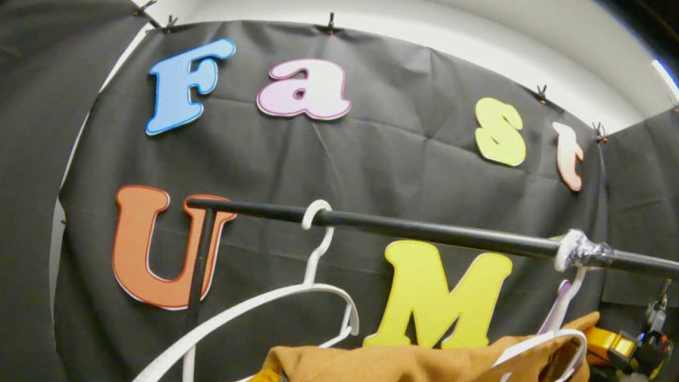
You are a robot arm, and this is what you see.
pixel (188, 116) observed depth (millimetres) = 563
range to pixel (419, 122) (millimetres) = 645
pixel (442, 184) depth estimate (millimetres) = 610
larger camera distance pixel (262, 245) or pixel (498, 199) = pixel (498, 199)
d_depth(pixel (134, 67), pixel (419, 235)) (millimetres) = 349
